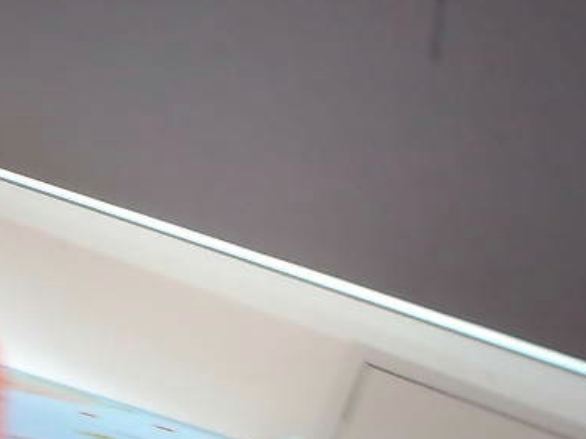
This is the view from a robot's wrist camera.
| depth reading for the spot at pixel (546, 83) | 29.8 centimeters. |
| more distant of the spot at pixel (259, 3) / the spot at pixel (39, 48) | The spot at pixel (39, 48). |
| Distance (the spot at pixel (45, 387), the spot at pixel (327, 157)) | 19.9 centimeters. |
